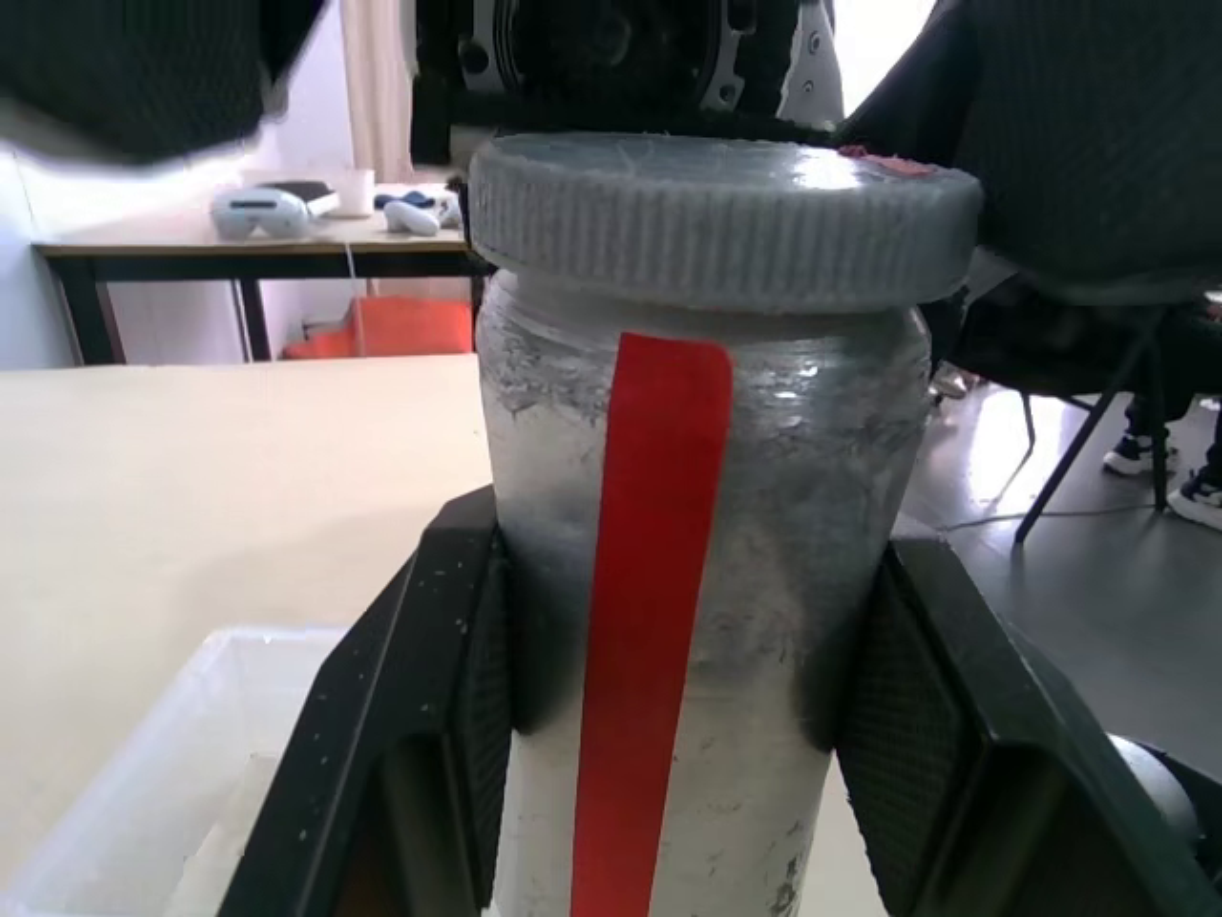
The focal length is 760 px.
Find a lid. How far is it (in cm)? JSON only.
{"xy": [684, 220], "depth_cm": 5.7}
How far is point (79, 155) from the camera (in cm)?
6.8
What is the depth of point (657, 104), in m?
0.110
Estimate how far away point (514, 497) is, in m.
0.074
